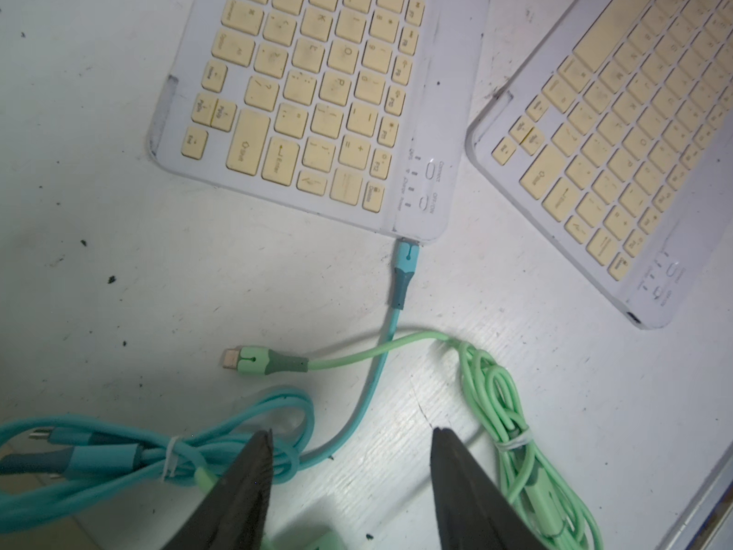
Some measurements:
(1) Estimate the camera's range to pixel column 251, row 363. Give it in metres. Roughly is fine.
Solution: Around 0.14 metres.
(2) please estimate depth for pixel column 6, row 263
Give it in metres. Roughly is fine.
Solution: Its depth is about 0.13 metres.
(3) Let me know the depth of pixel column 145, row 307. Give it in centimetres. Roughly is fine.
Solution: It's roughly 14 centimetres from the lens.
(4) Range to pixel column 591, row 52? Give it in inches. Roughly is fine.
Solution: The depth is 7 inches.
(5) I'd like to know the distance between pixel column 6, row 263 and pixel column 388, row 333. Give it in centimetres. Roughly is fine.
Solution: Straight line: 17 centimetres.
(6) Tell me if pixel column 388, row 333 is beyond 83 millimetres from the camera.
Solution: yes
